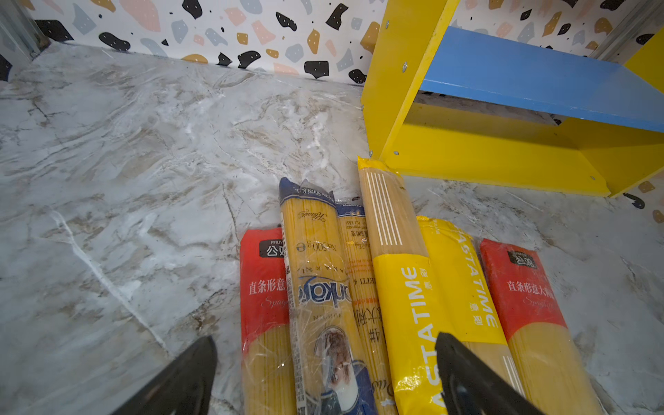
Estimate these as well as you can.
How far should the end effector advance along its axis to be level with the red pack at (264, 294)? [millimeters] Roughly 110 millimeters.
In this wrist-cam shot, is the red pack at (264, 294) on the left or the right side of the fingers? The answer is left.
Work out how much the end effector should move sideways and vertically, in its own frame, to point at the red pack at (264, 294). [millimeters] Go 59 millimeters to the left and 73 millimeters down.
